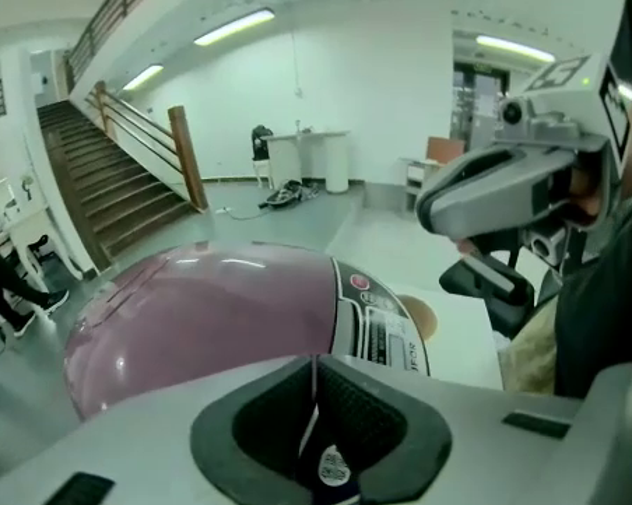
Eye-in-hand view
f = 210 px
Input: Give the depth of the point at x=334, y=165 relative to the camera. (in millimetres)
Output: Looks like 2511 millimetres.
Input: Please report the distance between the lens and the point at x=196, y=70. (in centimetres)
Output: 259.4 centimetres, roughly.
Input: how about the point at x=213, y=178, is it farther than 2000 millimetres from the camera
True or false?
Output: true
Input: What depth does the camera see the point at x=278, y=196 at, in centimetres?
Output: 234.9 centimetres, roughly.
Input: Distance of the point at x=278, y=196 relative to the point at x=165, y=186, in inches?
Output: I get 62.7 inches.
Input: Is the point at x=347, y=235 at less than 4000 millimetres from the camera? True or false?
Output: true
